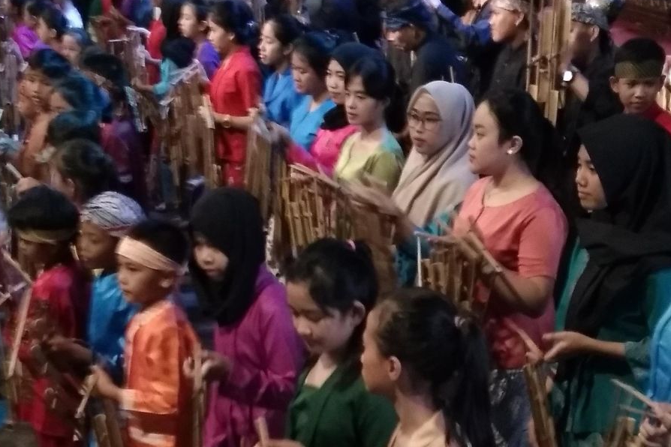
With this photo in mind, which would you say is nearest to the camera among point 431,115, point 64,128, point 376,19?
point 431,115

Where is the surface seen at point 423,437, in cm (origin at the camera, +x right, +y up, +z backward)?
(15, -37, -181)

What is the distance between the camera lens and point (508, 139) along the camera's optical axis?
2.64 meters

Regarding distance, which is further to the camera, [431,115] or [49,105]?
[49,105]

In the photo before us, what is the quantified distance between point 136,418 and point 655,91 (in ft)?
6.44

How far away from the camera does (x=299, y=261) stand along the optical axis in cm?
216

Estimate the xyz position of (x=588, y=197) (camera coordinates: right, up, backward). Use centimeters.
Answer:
(55, 6, -230)

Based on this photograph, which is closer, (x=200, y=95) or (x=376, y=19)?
(x=200, y=95)

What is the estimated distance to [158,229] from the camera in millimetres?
2431

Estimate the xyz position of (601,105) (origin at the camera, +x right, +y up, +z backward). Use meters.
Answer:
(0.93, 0.41, -3.70)

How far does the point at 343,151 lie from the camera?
355 centimetres

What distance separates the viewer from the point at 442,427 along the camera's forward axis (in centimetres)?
183

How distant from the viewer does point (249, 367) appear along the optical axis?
2511 mm

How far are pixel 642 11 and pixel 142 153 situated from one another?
4.32 metres

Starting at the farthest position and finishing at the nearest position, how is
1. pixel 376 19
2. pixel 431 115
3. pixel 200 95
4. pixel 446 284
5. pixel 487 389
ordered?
pixel 376 19 → pixel 200 95 → pixel 431 115 → pixel 446 284 → pixel 487 389

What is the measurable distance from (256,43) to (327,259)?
10.5 feet

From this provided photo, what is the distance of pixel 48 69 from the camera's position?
4.55 m

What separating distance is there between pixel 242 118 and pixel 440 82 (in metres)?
1.46

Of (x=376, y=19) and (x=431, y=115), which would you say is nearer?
(x=431, y=115)

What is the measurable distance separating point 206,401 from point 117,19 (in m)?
6.00

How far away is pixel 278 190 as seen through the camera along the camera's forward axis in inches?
126

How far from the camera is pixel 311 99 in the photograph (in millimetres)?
4210

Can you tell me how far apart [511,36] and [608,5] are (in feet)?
2.49
